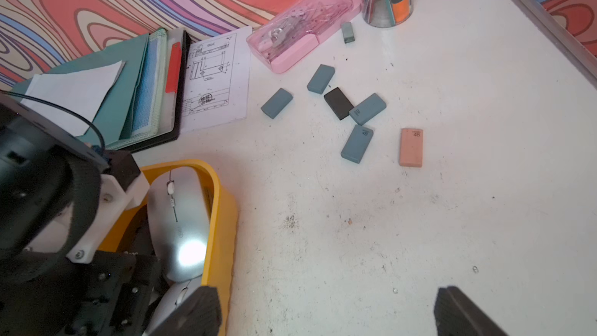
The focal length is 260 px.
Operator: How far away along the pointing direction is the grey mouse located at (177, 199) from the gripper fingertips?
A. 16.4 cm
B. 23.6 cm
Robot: A
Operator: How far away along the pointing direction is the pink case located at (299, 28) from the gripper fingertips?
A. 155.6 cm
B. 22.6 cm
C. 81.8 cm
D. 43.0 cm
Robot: D
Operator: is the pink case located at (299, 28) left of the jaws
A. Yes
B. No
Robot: A
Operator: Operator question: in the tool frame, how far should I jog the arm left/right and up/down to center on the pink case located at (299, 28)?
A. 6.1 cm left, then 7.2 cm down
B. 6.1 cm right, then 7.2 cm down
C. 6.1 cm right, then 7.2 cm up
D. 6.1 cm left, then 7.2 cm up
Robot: D
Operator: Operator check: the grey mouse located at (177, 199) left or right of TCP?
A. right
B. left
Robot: B
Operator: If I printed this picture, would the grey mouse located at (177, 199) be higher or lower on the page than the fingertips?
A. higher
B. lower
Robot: A
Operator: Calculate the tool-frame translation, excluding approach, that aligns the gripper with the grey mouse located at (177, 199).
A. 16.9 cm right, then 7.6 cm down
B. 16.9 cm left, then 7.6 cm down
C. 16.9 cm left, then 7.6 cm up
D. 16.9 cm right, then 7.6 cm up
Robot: B
